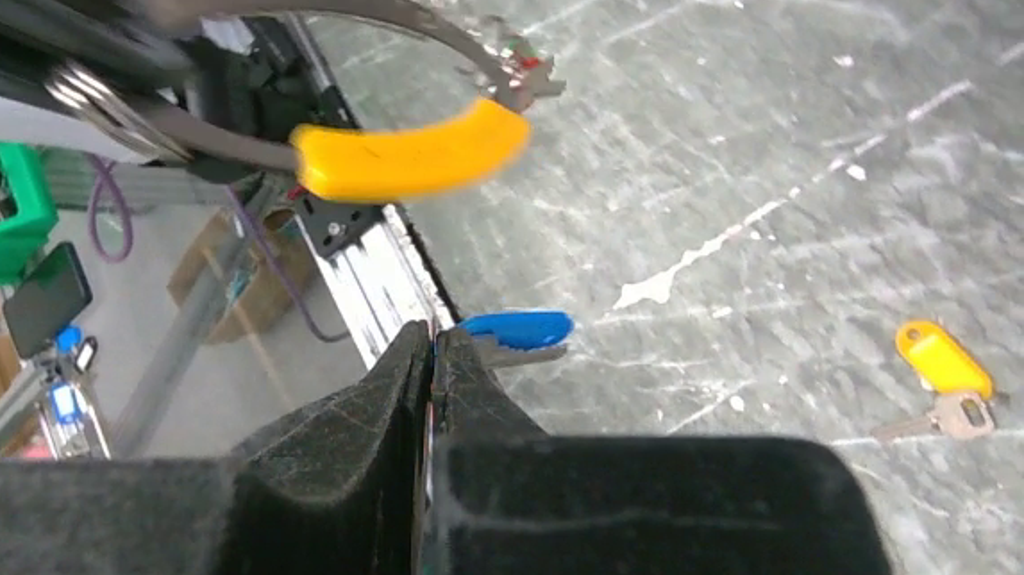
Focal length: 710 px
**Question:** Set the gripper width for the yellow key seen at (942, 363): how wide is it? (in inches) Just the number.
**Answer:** 0.9

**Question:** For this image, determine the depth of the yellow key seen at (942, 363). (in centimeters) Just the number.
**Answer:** 34.6

